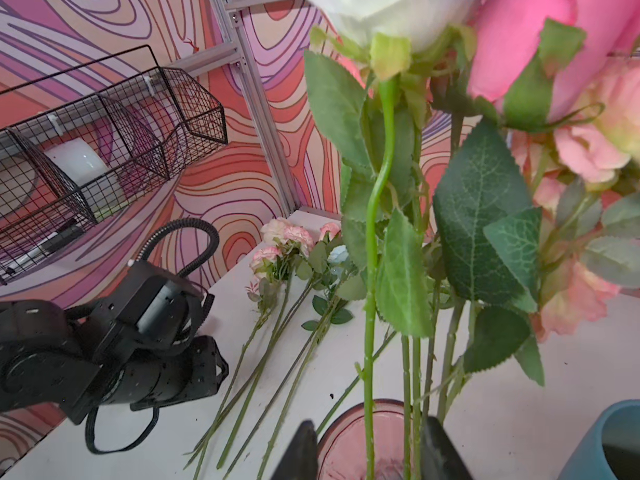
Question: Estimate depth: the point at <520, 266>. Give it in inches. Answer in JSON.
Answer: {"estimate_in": 4.5}

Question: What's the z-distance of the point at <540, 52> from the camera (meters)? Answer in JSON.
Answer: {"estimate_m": 0.089}

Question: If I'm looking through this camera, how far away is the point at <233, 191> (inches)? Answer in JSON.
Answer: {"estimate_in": 33.7}

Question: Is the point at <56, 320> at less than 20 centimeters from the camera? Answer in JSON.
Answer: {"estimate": false}

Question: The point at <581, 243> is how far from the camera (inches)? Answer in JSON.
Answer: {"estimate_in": 5.3}

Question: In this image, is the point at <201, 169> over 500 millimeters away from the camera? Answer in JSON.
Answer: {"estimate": true}

